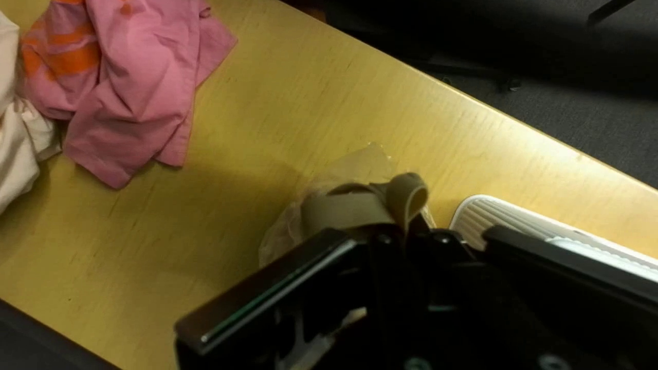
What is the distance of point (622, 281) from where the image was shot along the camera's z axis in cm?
10.2

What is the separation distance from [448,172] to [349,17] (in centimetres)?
85.7

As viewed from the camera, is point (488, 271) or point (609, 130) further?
point (609, 130)

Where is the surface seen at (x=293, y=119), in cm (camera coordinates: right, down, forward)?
(-3.9, -7.1, 40.8)

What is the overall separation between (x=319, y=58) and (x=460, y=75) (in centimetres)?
83.6

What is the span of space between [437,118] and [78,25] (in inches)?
14.11

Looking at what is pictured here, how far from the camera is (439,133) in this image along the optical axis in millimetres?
396

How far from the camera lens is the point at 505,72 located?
3.608 ft

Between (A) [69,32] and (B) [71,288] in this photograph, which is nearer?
(A) [69,32]

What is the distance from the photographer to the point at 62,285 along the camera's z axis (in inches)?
17.56

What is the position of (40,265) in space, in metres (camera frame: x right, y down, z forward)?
(-0.341, 0.094, 0.447)

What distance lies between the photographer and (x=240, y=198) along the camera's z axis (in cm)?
41.9

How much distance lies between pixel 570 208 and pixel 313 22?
0.33 m

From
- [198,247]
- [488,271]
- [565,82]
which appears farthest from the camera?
[565,82]

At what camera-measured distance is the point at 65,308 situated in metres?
0.45

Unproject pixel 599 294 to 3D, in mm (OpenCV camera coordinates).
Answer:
(72, 29, 101)

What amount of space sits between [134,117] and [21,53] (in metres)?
0.13

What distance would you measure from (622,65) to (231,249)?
4.005 feet

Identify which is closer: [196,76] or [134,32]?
[134,32]

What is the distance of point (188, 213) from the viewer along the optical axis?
0.43m

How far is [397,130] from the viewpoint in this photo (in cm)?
40.0

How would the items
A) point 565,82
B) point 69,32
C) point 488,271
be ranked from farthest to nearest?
point 565,82 → point 69,32 → point 488,271

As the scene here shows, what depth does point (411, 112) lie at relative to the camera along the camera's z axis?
0.40 metres
